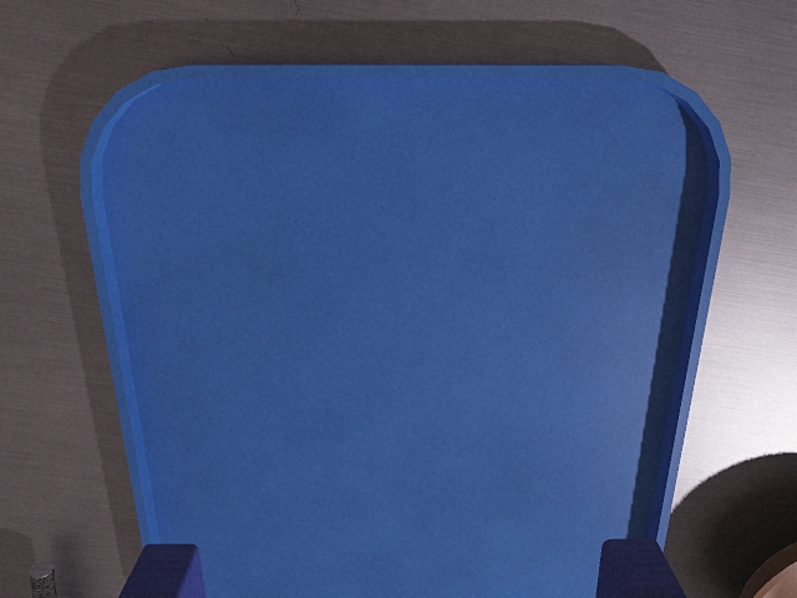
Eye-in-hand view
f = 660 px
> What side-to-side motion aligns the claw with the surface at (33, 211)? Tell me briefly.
From here, 4.3 in left.
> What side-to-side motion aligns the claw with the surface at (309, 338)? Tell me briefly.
From here, 1.1 in left.
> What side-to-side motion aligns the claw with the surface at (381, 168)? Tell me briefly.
From here, 0.2 in left.
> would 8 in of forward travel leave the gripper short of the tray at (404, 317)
no
